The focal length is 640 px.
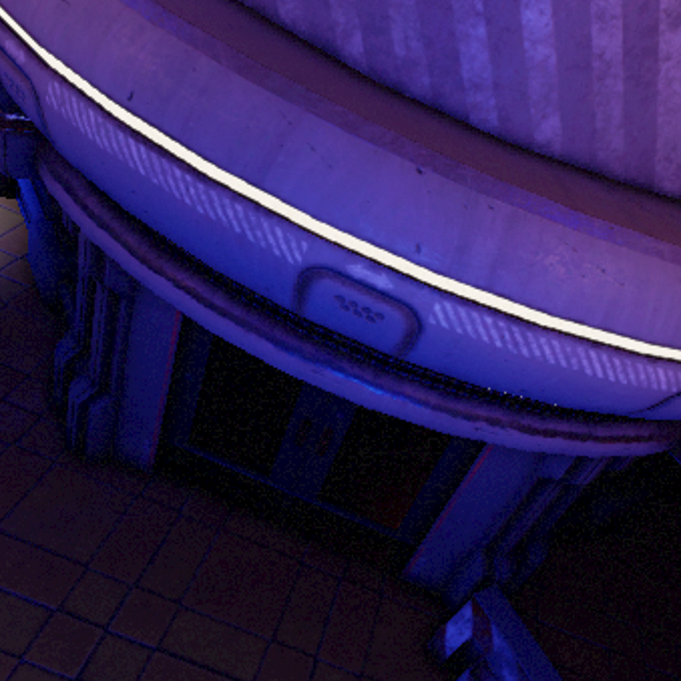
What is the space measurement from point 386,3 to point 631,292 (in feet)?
6.31

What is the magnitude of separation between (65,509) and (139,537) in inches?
29.0

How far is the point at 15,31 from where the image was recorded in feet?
12.5

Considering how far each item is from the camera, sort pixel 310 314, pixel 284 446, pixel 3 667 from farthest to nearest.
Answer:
1. pixel 284 446
2. pixel 3 667
3. pixel 310 314

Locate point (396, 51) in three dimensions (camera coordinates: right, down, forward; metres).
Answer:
(0.32, -1.51, 3.43)

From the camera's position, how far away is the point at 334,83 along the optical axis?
10.8 ft

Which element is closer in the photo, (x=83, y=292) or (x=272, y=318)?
(x=272, y=318)

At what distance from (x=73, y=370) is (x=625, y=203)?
18.2 feet

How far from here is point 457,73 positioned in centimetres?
340

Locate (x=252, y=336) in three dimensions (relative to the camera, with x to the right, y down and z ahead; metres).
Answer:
(-0.51, -0.02, 3.99)

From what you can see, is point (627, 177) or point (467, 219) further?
point (627, 177)

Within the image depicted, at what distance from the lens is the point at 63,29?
11.3 ft

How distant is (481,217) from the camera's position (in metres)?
2.95

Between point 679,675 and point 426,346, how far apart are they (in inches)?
240

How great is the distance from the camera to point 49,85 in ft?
11.8

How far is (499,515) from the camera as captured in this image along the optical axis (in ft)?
19.1

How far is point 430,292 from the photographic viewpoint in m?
3.08

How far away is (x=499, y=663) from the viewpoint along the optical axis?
555 cm

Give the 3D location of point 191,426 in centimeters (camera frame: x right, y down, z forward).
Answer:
(-142, 86, 645)

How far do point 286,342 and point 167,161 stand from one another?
122 cm

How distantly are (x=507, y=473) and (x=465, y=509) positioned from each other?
635 millimetres

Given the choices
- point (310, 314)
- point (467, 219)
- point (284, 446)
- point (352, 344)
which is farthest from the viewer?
point (284, 446)
